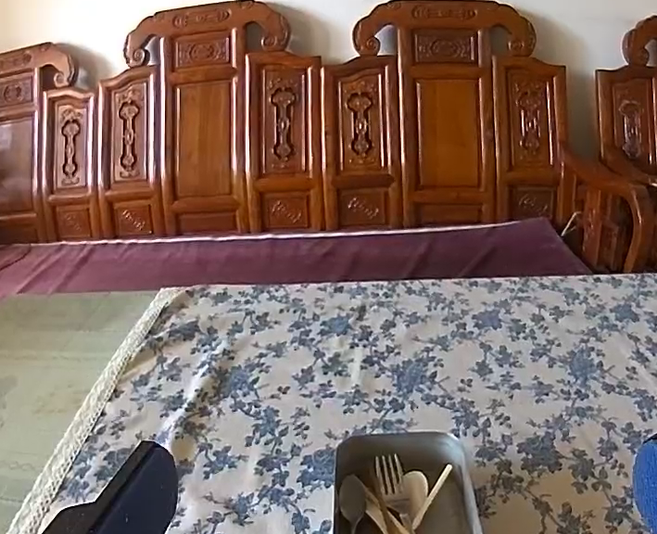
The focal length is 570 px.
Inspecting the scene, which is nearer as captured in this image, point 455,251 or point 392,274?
point 392,274

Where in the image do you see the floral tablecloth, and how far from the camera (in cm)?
(548, 386), 67.4 cm

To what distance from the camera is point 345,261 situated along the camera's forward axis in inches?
54.65

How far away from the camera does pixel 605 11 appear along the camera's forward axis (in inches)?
57.18

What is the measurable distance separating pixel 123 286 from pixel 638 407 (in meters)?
1.16

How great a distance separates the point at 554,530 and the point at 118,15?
1786mm

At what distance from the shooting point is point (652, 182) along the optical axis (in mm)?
1110

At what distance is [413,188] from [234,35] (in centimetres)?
69.4

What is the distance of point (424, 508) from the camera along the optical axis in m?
0.48

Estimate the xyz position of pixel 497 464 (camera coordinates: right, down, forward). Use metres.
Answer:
(0.173, 0.208, 0.553)

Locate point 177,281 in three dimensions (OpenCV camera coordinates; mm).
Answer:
(-366, 33, 1346)

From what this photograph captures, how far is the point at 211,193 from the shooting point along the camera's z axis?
165.3 cm

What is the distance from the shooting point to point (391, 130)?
5.160 ft

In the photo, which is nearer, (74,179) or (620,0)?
(620,0)

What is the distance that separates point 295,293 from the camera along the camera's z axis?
97.6 centimetres

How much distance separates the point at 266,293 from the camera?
0.98 m

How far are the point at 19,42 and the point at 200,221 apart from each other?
944 mm

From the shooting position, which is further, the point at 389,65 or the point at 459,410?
the point at 389,65
